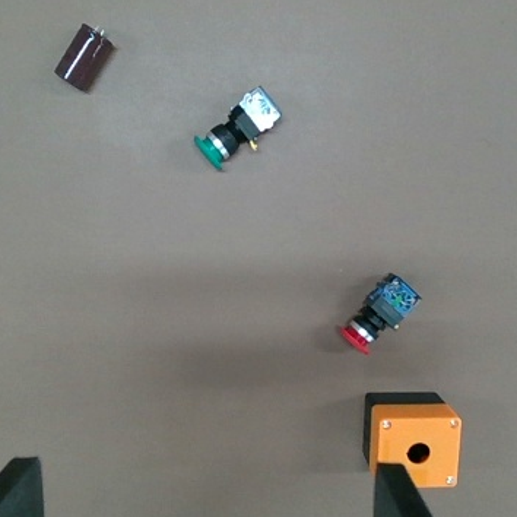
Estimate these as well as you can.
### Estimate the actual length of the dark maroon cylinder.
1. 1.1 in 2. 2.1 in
2.

